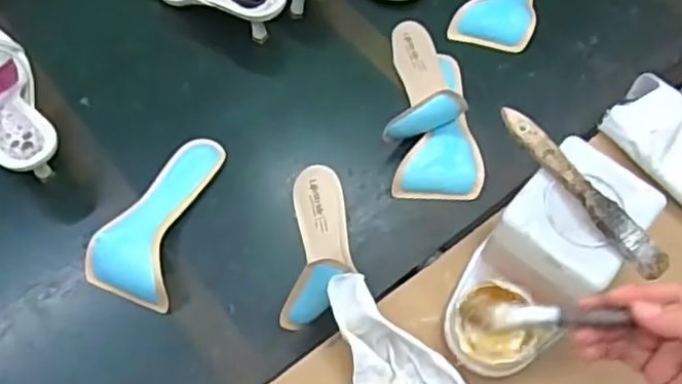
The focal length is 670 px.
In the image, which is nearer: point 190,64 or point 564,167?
point 564,167

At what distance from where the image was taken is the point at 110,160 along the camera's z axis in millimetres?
729

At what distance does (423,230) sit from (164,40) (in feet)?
1.267

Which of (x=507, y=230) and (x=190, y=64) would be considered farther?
(x=190, y=64)

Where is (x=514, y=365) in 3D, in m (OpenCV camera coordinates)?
(0.144, 0.144, 0.551)

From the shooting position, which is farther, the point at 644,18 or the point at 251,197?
the point at 644,18

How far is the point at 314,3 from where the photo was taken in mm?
813

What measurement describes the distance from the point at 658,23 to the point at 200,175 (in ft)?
1.881

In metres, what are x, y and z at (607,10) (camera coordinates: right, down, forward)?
(0.327, -0.223, 0.813)

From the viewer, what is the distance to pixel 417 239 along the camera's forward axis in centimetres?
67.1

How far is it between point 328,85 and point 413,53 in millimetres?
106

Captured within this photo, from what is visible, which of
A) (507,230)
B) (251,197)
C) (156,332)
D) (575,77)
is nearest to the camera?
(507,230)

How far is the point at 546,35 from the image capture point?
793mm

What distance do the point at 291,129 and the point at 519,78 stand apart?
26.8cm

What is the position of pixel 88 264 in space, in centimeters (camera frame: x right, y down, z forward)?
(-24.1, 6.9, 64.6)

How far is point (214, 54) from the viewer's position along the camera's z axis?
31.25 inches

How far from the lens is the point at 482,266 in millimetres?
590

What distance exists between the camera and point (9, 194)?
0.704 m

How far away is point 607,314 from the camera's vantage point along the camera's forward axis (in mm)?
400

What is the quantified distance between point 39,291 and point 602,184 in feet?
1.712

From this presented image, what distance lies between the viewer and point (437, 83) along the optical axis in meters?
0.752

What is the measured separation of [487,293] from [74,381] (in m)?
0.371

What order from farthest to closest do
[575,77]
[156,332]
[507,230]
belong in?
[575,77] → [156,332] → [507,230]
